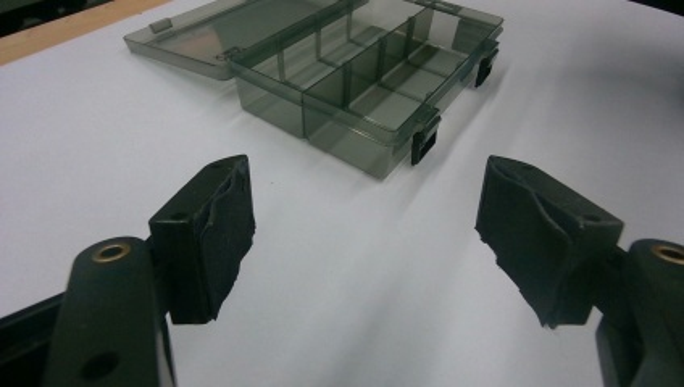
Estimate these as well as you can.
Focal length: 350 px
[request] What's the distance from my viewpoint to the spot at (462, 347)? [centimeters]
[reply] ~15.8 cm
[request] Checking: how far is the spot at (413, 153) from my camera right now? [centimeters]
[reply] ~22.3 cm
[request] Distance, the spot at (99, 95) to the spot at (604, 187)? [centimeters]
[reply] ~37.1 cm
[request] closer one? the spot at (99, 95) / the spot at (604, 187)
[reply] The spot at (604, 187)
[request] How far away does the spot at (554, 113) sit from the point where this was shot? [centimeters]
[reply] ~28.5 cm
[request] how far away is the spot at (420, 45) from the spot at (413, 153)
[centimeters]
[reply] ~16.9 cm
